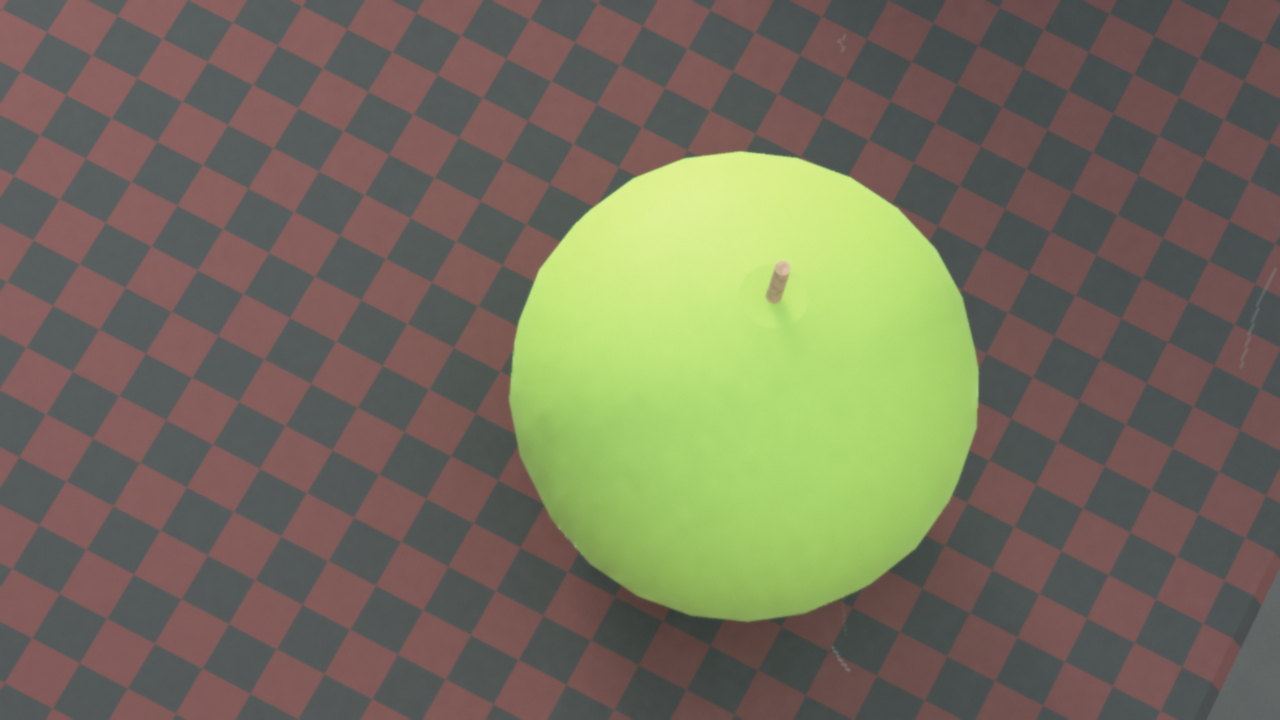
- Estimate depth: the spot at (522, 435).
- 0.720 metres
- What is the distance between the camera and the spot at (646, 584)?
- 0.716 metres
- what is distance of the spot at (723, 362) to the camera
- 0.695 metres
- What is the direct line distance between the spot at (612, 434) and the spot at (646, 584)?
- 0.029 metres
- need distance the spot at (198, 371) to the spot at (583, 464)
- 0.082 metres
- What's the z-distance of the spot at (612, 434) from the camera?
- 0.700 metres
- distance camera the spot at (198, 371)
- 0.756 metres
